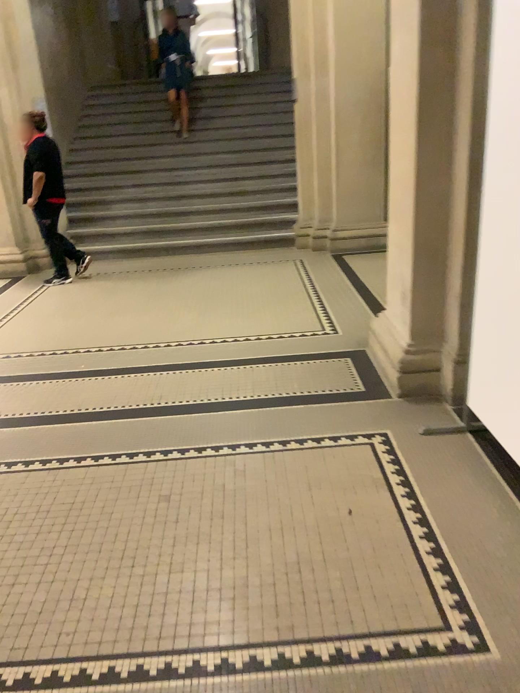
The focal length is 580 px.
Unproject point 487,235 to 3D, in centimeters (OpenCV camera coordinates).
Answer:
(89, -40, 226)

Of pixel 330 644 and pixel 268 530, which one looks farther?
pixel 268 530

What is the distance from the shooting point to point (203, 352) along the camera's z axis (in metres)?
3.79

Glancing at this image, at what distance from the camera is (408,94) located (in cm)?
271

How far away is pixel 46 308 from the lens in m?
4.85

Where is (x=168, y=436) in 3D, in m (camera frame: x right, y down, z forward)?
(-0.44, 0.47, 2.79)

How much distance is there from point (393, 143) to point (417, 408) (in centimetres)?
133

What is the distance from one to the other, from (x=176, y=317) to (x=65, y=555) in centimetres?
263

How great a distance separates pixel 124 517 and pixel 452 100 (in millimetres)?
2280

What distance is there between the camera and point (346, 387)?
319 cm

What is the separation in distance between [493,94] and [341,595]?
1.80 metres

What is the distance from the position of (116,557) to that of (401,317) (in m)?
1.95

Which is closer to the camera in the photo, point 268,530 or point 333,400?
point 268,530

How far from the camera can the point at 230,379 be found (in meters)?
3.38

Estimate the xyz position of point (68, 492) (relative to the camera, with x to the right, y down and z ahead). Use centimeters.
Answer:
(-79, 64, 240)

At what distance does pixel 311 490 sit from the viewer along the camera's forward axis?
2.33 meters

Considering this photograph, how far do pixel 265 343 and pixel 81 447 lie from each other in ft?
5.00

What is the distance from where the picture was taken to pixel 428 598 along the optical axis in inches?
69.4

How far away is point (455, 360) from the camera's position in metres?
2.87

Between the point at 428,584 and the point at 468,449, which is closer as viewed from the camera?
the point at 428,584

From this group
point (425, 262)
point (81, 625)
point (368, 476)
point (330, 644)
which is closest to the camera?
point (330, 644)

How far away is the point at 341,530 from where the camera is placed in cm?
209

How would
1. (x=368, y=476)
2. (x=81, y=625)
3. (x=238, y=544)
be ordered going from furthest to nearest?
(x=368, y=476)
(x=238, y=544)
(x=81, y=625)
